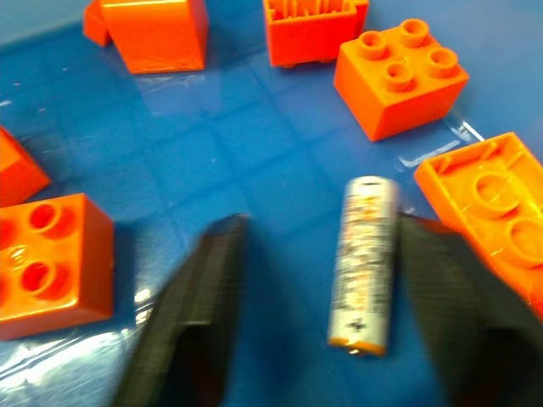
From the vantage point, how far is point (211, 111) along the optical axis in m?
0.134

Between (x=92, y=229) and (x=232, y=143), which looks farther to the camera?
(x=232, y=143)

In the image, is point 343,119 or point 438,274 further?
point 343,119

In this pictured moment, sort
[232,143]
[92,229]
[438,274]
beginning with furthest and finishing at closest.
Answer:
[232,143], [92,229], [438,274]

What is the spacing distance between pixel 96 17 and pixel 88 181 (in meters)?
0.074

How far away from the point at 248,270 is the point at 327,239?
2.7 cm

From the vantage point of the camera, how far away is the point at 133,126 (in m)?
0.132

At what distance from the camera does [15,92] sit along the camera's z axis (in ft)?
0.467

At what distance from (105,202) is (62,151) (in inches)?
1.24

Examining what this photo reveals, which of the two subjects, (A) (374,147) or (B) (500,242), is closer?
(B) (500,242)

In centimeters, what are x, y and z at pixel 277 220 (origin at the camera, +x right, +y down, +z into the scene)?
(0.3, 0.5, 11.2)

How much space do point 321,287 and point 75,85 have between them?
0.433ft

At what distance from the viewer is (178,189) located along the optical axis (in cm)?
11.9

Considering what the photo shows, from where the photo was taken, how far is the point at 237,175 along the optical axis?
0.120 metres

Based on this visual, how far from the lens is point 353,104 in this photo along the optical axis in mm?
126

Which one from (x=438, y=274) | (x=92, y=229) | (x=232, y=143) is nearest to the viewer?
(x=438, y=274)

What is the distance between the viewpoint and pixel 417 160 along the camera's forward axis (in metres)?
0.119

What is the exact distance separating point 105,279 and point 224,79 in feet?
0.300

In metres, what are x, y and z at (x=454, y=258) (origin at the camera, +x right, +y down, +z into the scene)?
(0.040, 0.012, 0.072)

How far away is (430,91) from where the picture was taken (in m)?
0.108

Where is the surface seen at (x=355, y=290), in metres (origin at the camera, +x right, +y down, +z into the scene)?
(0.023, 0.023, 0.089)

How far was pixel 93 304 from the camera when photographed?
0.293ft

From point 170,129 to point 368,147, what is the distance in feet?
0.248
